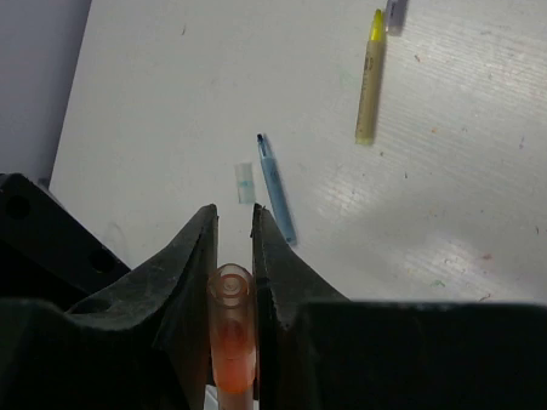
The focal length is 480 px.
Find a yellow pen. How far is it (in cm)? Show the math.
Location: (376, 46)
Edge pixels: (363, 143), (380, 9)
Size in pixels = √((380 − 363)² + (143 − 9)²) = 135 px
Physical size ≈ 10.4 cm
Distance from the camera = focal length × physical size ÷ size in pixels = 480 × 10.4 ÷ 135 = 37.0 cm
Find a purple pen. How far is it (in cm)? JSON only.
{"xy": [400, 9], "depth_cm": 35.8}
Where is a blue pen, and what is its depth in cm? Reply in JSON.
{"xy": [265, 154], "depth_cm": 44.5}
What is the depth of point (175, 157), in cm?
54.1
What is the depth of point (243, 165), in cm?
46.9
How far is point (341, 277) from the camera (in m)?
0.393
